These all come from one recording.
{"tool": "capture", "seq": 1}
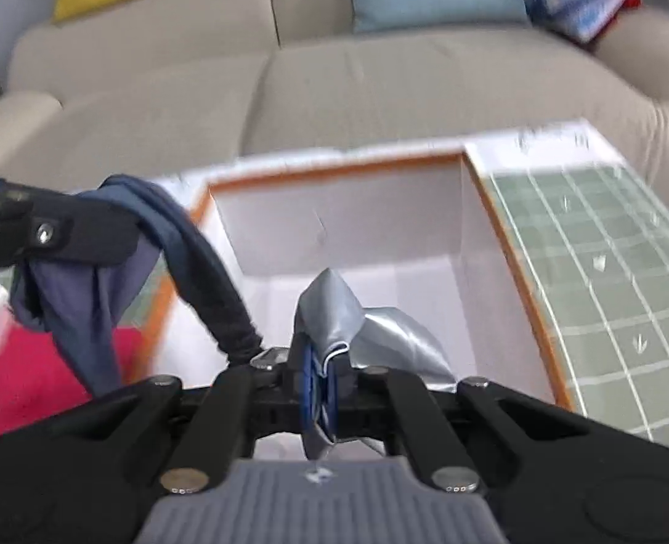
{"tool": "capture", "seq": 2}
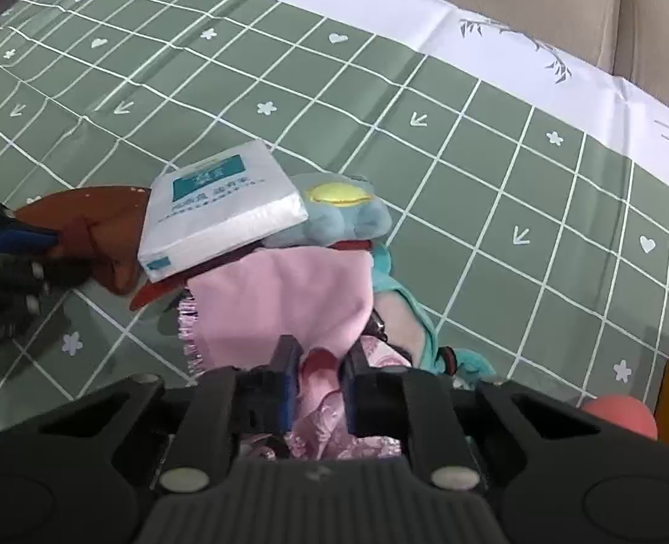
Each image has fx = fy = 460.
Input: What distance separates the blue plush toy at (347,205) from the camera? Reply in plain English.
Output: 20.0 centimetres or so.
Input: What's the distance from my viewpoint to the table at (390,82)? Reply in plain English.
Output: It's 31.3 centimetres away.
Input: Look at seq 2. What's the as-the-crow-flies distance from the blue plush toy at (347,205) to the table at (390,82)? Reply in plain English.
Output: I'd say 16.0 centimetres.
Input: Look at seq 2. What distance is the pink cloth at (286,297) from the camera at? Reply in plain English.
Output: Looks like 16.3 centimetres.
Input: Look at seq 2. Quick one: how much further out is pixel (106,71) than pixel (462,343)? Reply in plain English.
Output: Pixel (106,71) sits 7.4 centimetres further back.
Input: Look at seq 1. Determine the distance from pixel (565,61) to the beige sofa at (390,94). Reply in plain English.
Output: Close to 37.4 centimetres.
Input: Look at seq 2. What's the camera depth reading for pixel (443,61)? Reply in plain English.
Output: It's roughly 32.8 centimetres from the lens.
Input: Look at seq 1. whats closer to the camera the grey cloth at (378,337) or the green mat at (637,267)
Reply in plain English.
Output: The grey cloth, it seems.
